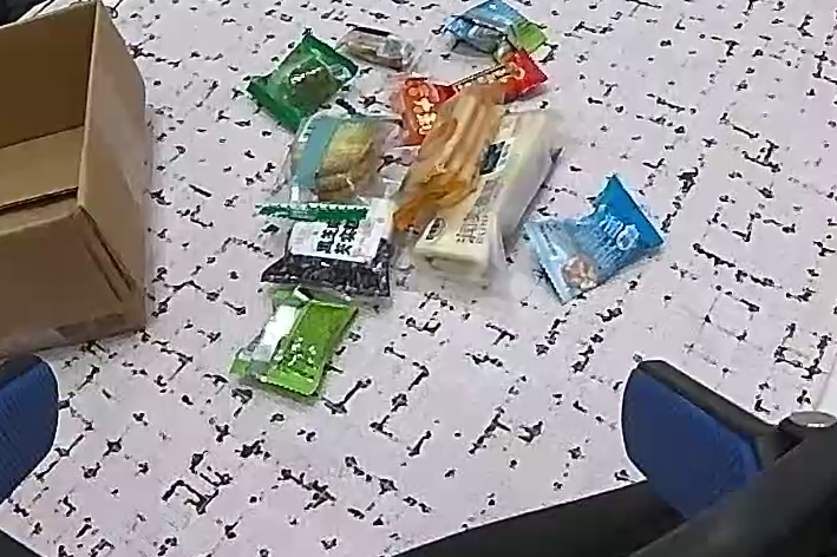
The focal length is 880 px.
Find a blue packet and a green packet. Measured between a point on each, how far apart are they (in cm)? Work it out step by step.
Blue packet: pixel (596, 236), depth: about 43.3 cm
Green packet: pixel (295, 341), depth: about 42.2 cm
Gap across the image: about 16.0 cm
Depth gap = 43.3 - 42.2 = 1.1 cm
Total distance = sqrt(gap across the image^2 + depth gap^2) = sqrt(16.0^2 + 1.1^2) = 16.0 cm
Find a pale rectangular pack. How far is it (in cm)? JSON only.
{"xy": [484, 205], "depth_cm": 45.0}
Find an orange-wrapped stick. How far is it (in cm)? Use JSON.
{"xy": [446, 141], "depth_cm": 47.2}
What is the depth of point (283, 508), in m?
0.371
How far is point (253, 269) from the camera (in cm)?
48.9
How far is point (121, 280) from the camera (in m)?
0.441
